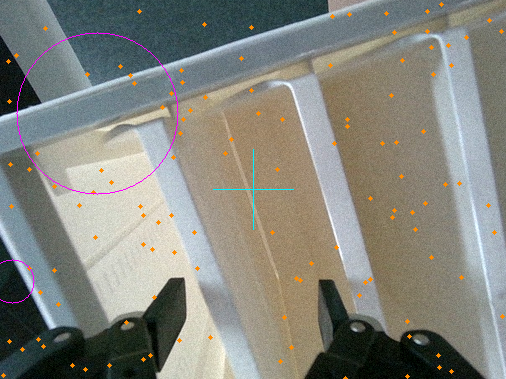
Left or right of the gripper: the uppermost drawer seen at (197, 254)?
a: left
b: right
a
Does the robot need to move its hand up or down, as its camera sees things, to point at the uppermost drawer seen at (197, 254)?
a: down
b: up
b
